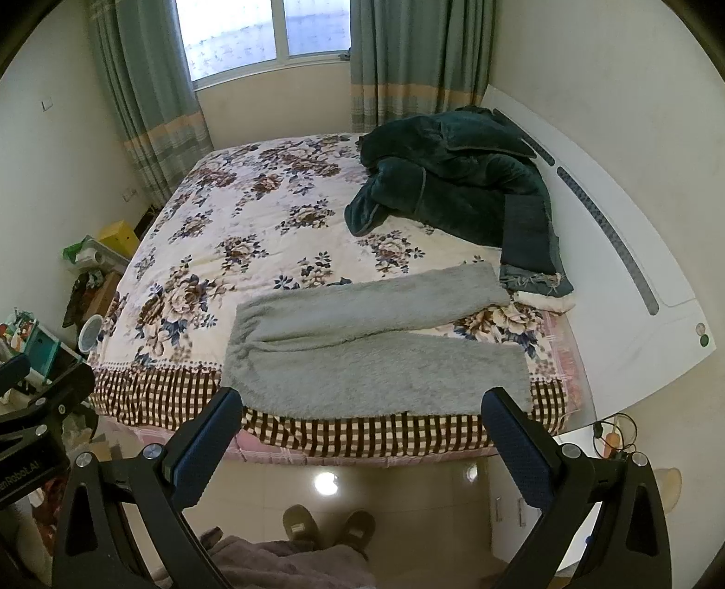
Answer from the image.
What distance is the spot at pixel (x=379, y=530) from the camera at (cm)? 81.9 centimeters
What distance is the spot at pixel (x=536, y=415) from the camera at (cm)? 64.3 centimeters
What distance is the spot at pixel (x=386, y=519) from the camera at (cm)? 84.9 centimeters
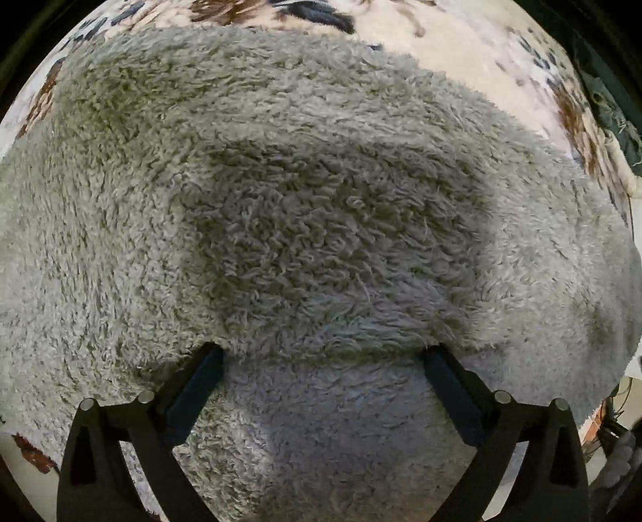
What distance is the spot at pixel (x=458, y=232) from the camera at (cm)? 9.3 centimeters
What distance is the spot at pixel (x=296, y=251) from the camera at (cm)? 8.9 centimeters
What distance is the spot at pixel (x=158, y=168) from the camera at (cm)? 7.7 centimeters
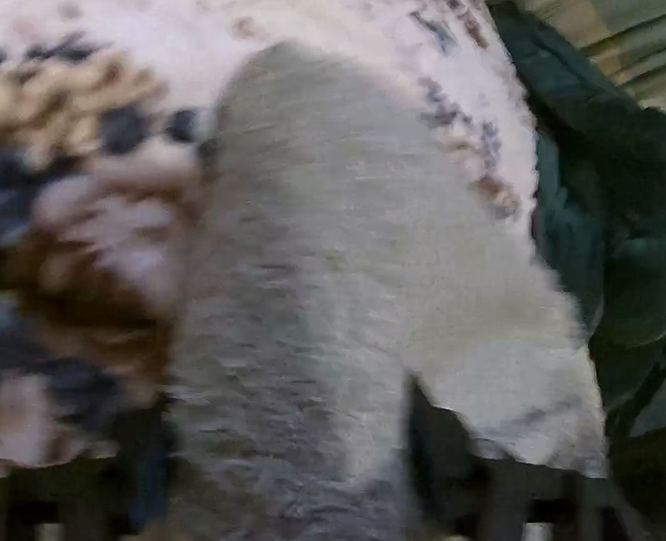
What distance is the spot at pixel (x=402, y=404) from the camera at (cm)? 9.6 centimeters
What distance is the spot at pixel (x=384, y=502) from the camera at (cm)? 8.1 centimeters
What distance is the spot at pixel (x=558, y=51) from the camera at (cm)? 59.3 centimeters
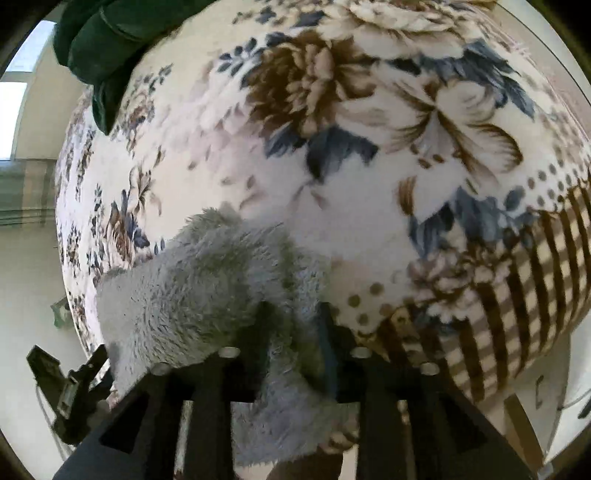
What distance is the spot at pixel (x=356, y=66) from the camera at (cm)? 18.4 centimeters
What distance is the spot at pixel (x=366, y=219) from the camera at (cm)? 19.5 centimeters
What distance is the spot at pixel (x=339, y=111) from the camera at (cm)? 19.7 centimeters
